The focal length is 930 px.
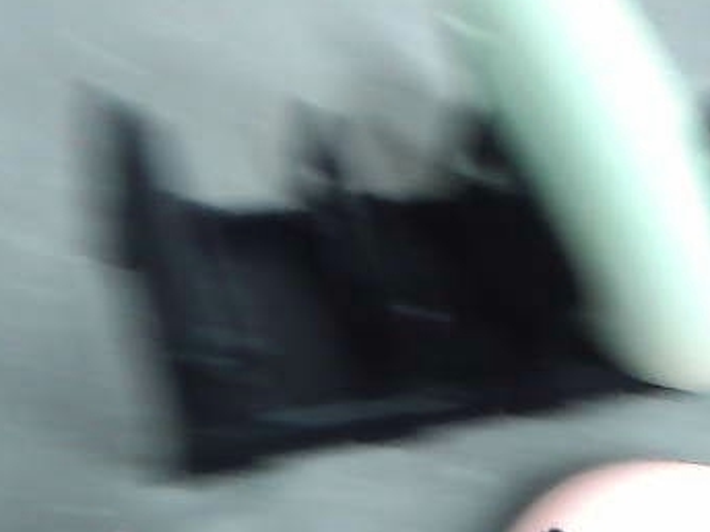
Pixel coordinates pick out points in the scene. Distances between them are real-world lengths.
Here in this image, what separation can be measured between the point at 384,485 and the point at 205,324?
0.367ft

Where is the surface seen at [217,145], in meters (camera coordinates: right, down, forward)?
(-0.064, -0.056, 0.444)

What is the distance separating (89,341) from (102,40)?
182 millimetres

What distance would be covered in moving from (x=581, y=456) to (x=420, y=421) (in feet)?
0.24

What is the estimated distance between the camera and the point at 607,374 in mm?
387

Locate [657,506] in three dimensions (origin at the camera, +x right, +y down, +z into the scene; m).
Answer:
(0.113, 0.090, 0.349)

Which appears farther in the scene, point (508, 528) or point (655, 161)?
point (508, 528)

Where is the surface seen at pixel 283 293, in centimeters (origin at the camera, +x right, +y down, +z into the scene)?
(-2.9, 1.2, 38.7)

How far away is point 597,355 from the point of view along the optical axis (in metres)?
0.38

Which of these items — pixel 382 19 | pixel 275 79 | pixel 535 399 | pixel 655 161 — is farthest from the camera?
pixel 382 19

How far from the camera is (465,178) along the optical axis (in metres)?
0.42

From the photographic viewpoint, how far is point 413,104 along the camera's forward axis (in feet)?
1.65

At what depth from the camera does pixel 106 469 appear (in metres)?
0.32

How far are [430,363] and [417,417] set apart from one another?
23mm

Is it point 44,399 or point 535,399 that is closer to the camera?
point 44,399

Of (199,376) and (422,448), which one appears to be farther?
(422,448)

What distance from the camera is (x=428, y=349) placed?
375mm

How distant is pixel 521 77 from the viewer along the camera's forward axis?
0.29 meters

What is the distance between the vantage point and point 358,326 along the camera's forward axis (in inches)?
14.46

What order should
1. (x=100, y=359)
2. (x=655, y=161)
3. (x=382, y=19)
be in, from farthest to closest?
1. (x=382, y=19)
2. (x=100, y=359)
3. (x=655, y=161)

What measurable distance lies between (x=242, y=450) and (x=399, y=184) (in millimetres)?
181

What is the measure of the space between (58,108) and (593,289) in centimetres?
25.4

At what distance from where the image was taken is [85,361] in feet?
1.14
